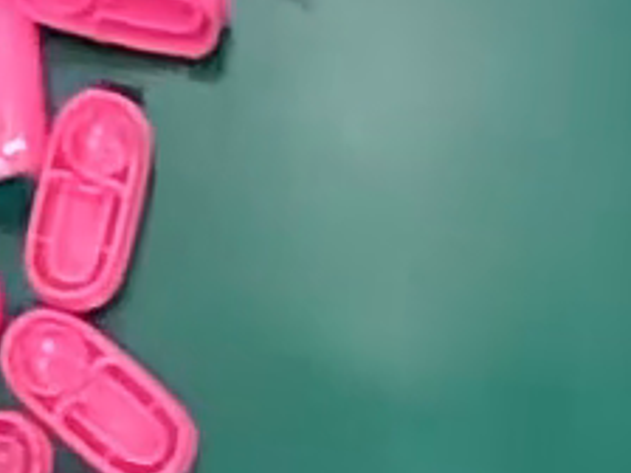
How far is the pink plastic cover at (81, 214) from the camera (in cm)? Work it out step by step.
Edge pixels: (113, 89), (67, 309)
Actual size ≈ 3.5 cm
Size in the image = √((113 - 67)² + (309 - 89)²) = 225 px
Focal length ≈ 1650 px
Distance from the camera = focal length × actual size / size in the image = 1650 × 3.5 / 225 = 25.7 cm
